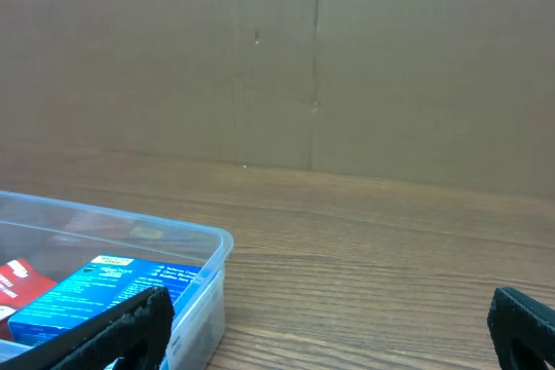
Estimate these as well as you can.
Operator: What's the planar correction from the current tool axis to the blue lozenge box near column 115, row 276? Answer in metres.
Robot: left: 0.168, down: 0.105
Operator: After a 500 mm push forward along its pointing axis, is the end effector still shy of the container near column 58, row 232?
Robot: Nope
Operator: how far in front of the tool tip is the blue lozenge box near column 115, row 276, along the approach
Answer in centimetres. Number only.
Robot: 13.5
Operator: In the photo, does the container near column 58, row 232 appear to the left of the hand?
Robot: Yep
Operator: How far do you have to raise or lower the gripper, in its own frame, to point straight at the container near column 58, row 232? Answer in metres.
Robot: down: 0.105
